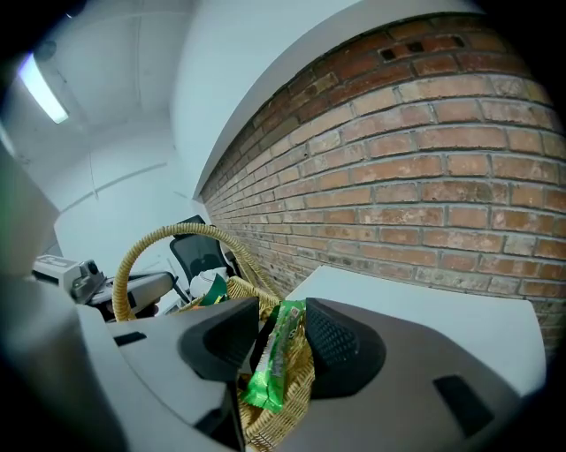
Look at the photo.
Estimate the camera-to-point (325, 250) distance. 20.6 inches
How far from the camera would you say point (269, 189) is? 24.8 inches
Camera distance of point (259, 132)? 20.3 inches
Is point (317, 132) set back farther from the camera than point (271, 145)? no
